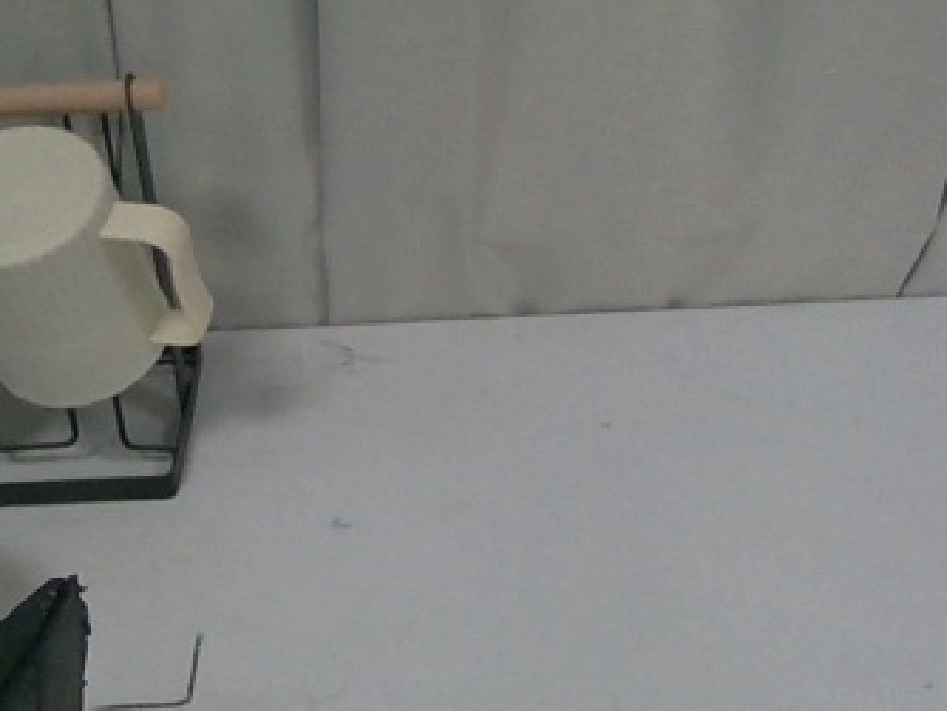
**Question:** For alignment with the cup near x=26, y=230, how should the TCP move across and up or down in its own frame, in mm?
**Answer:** 152 mm left, 109 mm down.

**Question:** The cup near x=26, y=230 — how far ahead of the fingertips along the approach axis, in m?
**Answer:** 0.308 m.

